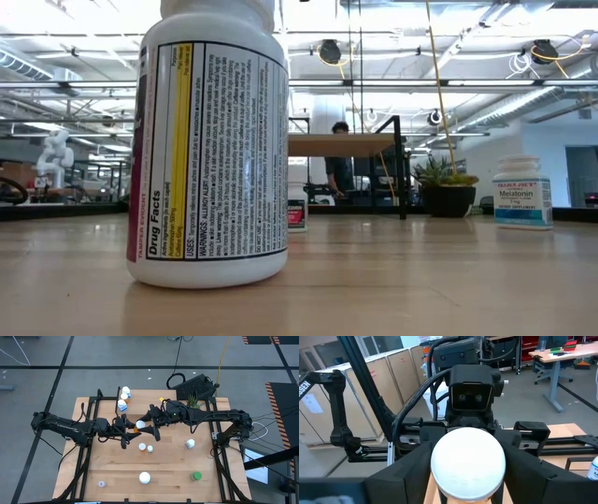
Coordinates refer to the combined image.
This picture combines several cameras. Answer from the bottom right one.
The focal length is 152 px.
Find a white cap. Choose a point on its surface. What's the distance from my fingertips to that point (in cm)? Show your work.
Where the fingertips would meet: pixel (464, 446), depth ≈ 10.9 cm
White cap: pixel (468, 463), depth ≈ 8.6 cm
Forward = object depth − fingertip depth = 8.6 − 10.9 = -2.3 cm
Right of the fingertips ≈ 0.0 cm
Down from the fingertips ≈ 0.6 cm
Distance = √(forward² + right² + down²) = √((-2.3)² + 0.0² + 0.6²) = 2.4 cm
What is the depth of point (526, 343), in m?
3.481
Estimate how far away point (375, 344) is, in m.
4.465
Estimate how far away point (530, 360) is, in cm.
373.5
